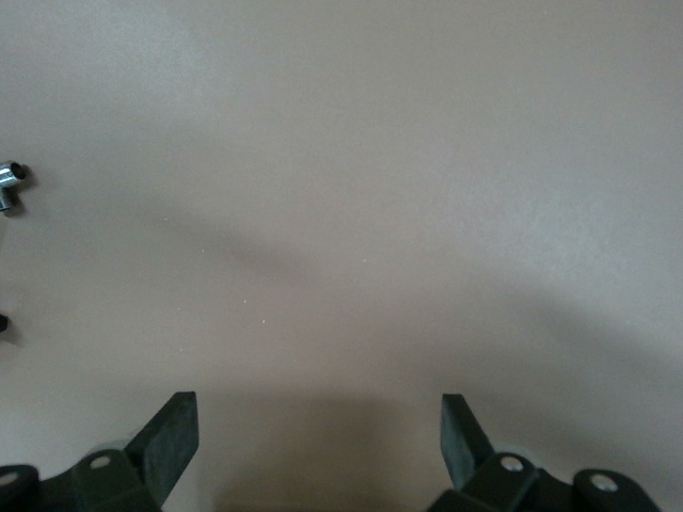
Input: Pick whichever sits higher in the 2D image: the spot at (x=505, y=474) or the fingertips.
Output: The fingertips
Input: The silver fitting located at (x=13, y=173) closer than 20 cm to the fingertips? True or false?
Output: False
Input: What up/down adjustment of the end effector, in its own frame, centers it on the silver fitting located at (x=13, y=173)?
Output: Up: 11.9 cm
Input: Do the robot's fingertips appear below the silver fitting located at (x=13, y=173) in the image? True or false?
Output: True
